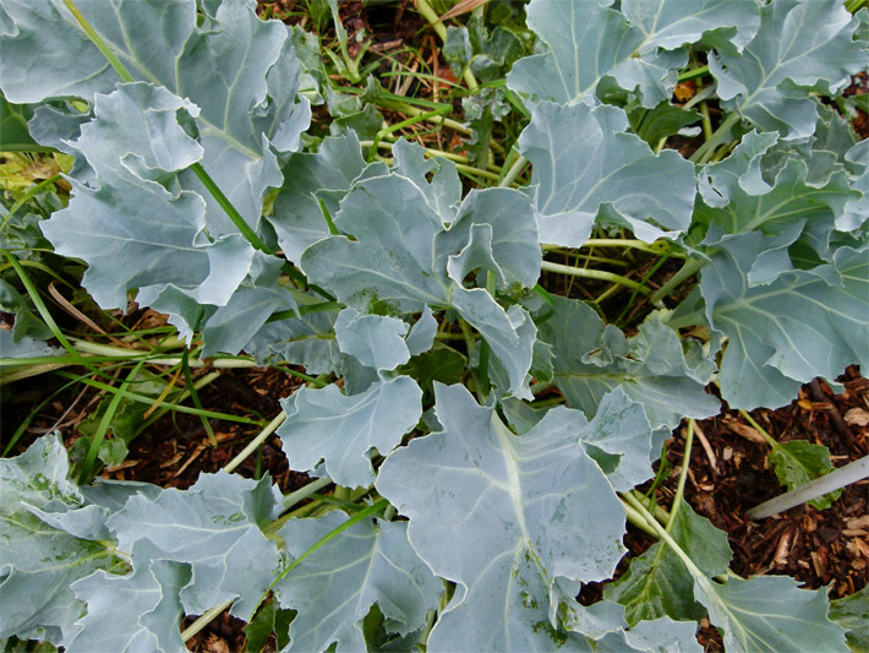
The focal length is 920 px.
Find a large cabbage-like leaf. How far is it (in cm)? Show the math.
Location: (508, 517)
Edges: (491, 409), (508, 649)
Apparent size = √((508 - 491)² + (649 - 409)²) = 241 px
Actual size ≈ 20.0 cm
Distance from the camera = focal length × actual size / apparent size = 920 × 20.0 / 241 = 76.3 cm
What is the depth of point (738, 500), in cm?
109.5
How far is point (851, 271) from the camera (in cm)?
87.7
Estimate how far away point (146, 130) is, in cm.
82.2
